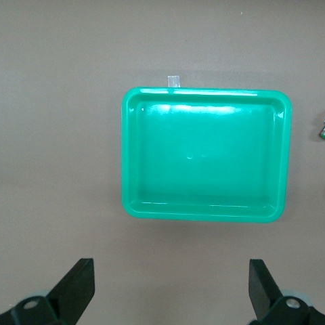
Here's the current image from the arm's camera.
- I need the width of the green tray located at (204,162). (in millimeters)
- Approx. 334 mm.
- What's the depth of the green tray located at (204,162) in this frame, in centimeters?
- Approx. 55.2 cm.
